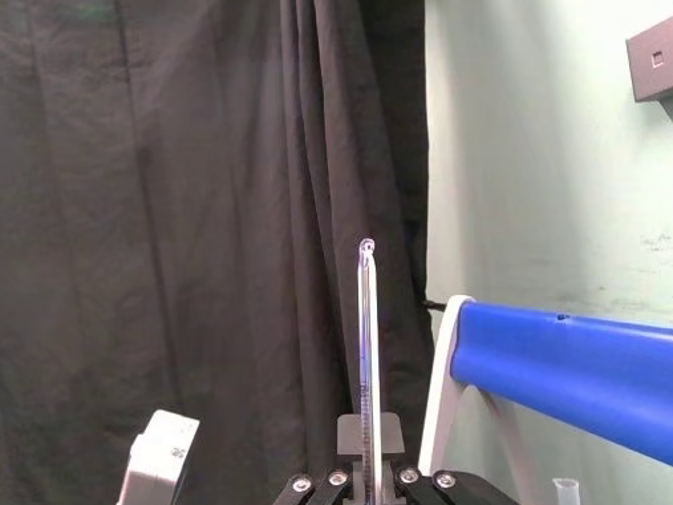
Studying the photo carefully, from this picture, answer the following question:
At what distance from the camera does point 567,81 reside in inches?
33.33

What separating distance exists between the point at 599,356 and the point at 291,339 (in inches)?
32.49

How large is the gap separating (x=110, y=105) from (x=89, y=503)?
85.5cm

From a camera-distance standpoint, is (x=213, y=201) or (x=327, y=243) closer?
(x=327, y=243)

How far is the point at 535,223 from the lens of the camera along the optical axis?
96.8 cm

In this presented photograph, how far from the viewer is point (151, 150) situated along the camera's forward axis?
3.699 ft

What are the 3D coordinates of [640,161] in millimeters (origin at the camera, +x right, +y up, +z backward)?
(430, 129, -731)

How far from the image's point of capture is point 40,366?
1.113m

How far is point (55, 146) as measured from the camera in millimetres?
1113

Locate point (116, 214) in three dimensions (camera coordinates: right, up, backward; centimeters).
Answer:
(-47.5, 8.2, -112.3)

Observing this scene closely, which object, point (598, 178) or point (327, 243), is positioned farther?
point (327, 243)

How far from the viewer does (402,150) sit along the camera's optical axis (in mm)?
1146

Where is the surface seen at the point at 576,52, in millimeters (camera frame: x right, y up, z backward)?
(381, 317, -817)

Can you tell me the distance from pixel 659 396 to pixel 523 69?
2.626 feet

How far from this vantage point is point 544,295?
0.968 metres

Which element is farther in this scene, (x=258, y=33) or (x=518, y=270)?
(x=258, y=33)

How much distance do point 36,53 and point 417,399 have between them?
1.060 meters

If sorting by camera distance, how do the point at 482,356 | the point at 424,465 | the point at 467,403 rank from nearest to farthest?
the point at 482,356
the point at 424,465
the point at 467,403

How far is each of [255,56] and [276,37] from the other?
62 mm

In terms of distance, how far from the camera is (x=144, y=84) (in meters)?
1.126

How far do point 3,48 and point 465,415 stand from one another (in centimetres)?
131.3

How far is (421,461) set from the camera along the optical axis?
0.485 metres

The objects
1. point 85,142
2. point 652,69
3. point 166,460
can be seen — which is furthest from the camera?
point 85,142
